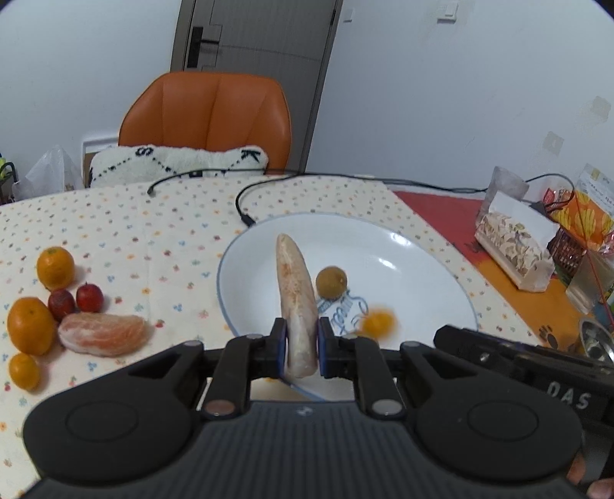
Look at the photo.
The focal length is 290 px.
(1) What depth does the camera see the spot at x=417, y=338 at, in centimeters? Reply in plain English.
Solution: The depth is 21.1 cm.
(2) Give me the depth of the spot at x=514, y=237. Use centimeters. Reply in plain English.
Solution: Roughly 34.0 cm from the viewpoint.
(3) Which one's nearer, the spot at x=380, y=147 or the spot at x=305, y=272? Reply in plain English.
Solution: The spot at x=305, y=272.
(4) Camera-to-spot at x=167, y=281 range, in centimeters? Reply in plain English.
Solution: Approximately 22.0 cm.
(5) From this vantage point, how far off is the spot at x=465, y=443, in centimeters? Reply in plain English.
Solution: The camera is 4.2 cm from the spot at x=465, y=443.
(6) Report the depth value at the spot at x=140, y=82. Use centimeters. Reply in plain English.
Solution: Roughly 107.7 cm.
